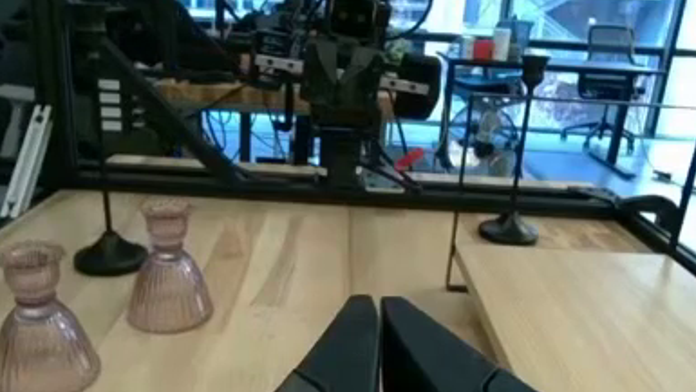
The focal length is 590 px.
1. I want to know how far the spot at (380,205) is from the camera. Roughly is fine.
77 cm
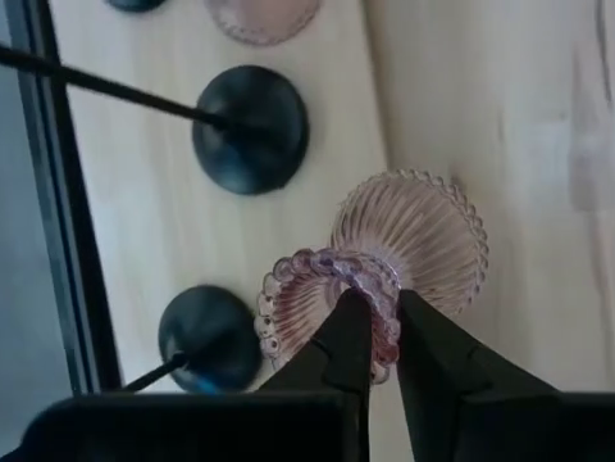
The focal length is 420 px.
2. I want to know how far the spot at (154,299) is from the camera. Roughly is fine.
27 cm
